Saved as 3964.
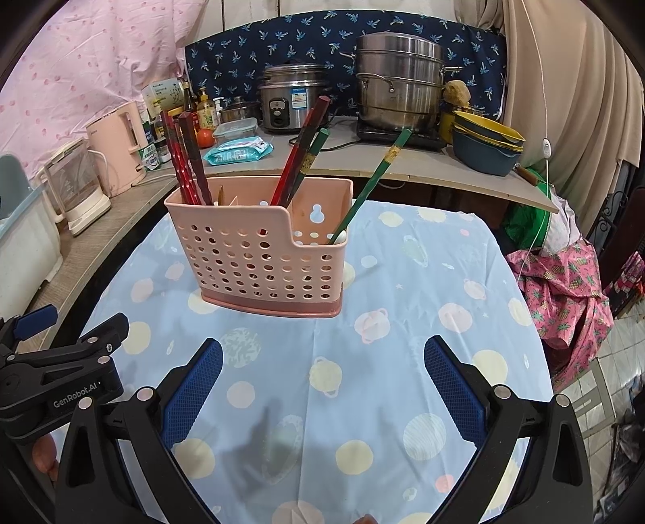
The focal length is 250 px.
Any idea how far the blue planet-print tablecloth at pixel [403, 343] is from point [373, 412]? 0.086 m
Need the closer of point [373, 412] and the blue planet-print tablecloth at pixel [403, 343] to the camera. point [373, 412]
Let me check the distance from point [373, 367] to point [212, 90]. 1.327 m
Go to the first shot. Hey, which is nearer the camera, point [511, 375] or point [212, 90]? point [511, 375]
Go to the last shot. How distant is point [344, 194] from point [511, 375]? 0.292 m
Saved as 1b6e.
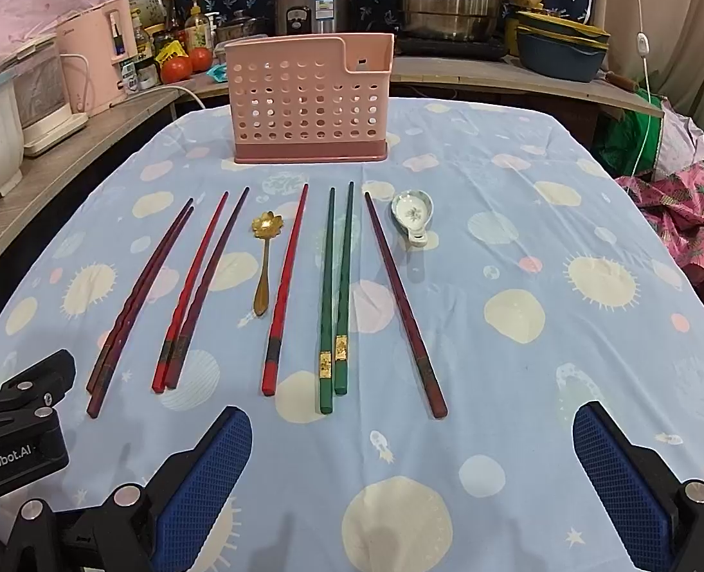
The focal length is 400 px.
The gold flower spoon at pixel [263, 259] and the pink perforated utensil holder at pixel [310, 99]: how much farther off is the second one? 0.079 m
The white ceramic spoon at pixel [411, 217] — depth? 0.350 m
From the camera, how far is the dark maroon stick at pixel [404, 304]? 0.271 m
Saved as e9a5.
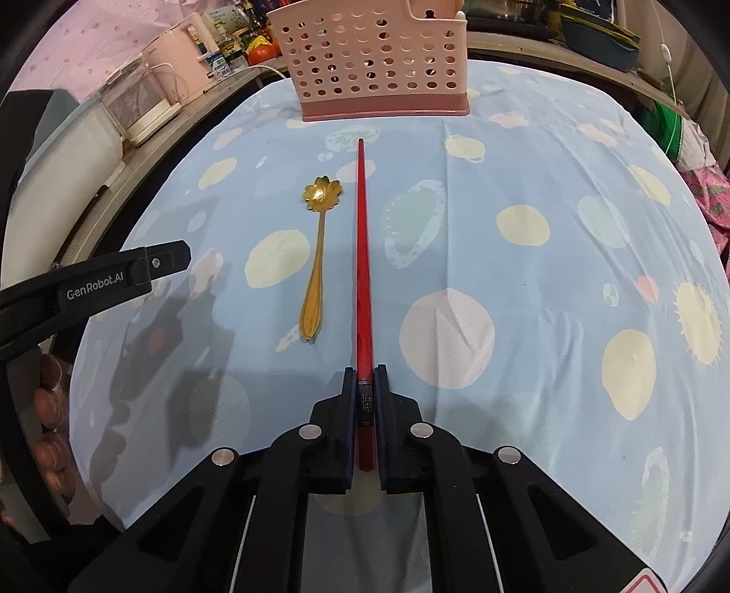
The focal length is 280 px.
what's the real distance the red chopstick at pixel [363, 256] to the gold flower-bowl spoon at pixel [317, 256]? 0.030 m
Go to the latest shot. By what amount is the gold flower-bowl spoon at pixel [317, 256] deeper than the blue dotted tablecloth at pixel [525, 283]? 0.036 m
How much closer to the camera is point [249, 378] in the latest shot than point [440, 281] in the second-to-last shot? 0.150 m
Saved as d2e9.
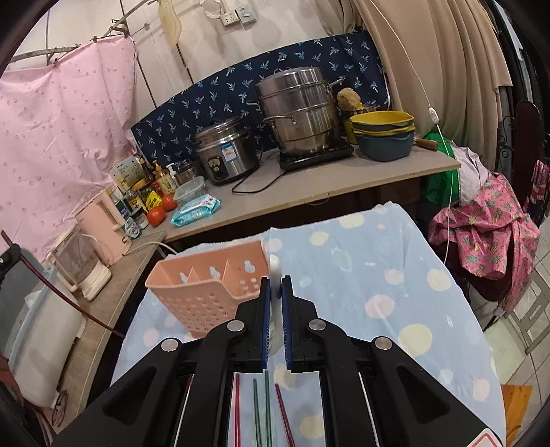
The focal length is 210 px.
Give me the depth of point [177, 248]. 0.719 m
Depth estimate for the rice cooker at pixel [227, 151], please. 0.818 m
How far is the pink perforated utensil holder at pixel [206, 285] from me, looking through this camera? 0.248 m
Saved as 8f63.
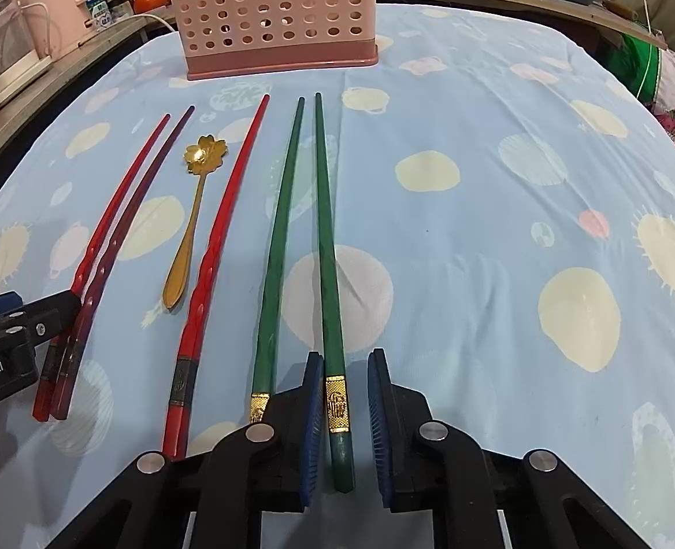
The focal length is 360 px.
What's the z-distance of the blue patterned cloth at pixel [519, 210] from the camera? 0.161 m
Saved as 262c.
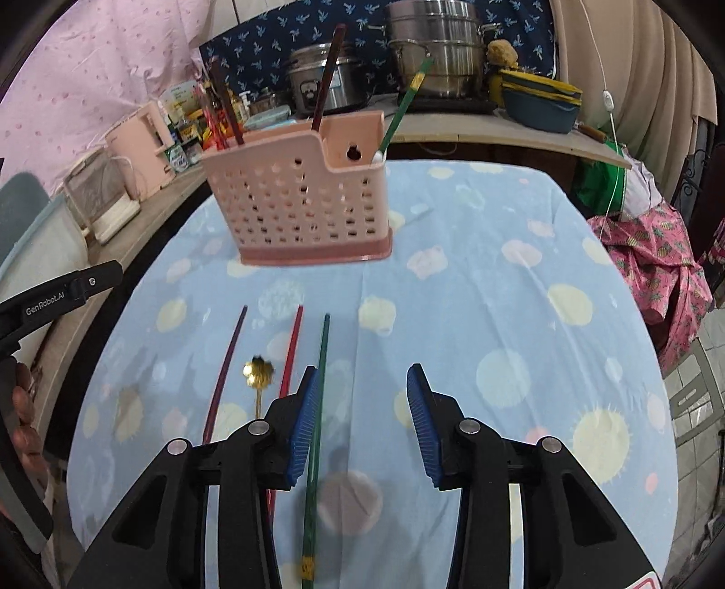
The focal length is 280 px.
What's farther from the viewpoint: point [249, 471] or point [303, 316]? point [303, 316]
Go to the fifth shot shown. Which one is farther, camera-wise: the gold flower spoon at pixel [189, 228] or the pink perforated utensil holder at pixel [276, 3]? the pink perforated utensil holder
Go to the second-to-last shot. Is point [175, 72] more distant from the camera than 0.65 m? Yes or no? no
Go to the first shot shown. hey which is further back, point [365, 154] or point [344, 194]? point [365, 154]
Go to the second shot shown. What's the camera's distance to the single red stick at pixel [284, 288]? 0.288 m
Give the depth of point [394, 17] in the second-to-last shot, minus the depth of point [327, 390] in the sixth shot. 0.159 m
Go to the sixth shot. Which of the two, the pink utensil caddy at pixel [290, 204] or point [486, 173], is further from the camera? point [486, 173]
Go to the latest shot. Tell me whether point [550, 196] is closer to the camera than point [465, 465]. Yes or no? no
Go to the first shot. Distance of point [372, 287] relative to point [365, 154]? 0.448 m
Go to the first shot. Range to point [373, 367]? 0.245 m
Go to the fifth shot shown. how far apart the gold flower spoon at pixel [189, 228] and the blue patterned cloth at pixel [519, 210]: 0.168 m
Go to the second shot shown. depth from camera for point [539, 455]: 0.183 m
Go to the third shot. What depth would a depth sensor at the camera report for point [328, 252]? 0.167 m
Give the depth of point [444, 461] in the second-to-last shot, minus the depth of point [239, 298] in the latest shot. -0.226 m
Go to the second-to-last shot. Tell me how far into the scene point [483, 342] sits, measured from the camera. 0.126 m
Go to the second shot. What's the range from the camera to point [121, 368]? 0.248 m
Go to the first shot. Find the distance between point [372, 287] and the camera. 0.323 m
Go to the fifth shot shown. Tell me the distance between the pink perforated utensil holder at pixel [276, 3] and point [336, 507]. 0.330 m
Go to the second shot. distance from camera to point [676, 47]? 0.811 m
